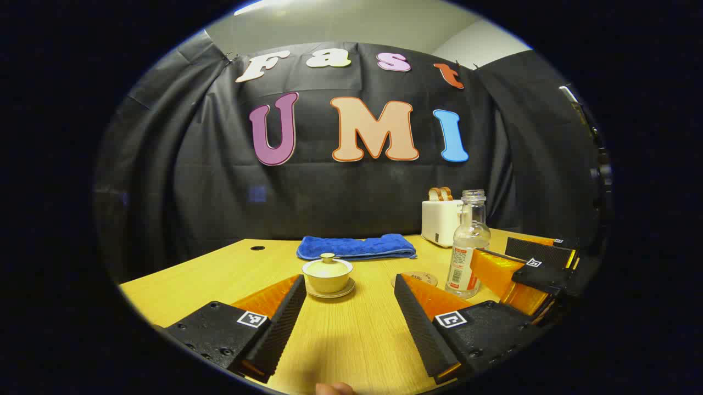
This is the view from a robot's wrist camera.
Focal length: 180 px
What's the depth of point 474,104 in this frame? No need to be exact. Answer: around 25in
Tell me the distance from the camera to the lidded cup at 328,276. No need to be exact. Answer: around 10in
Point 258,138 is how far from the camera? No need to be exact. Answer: around 24in
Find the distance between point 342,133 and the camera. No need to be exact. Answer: around 24in
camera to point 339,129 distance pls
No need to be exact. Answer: around 24in
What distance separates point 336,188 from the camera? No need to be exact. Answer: around 25in
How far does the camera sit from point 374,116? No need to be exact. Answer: around 24in
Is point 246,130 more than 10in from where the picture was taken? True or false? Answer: true
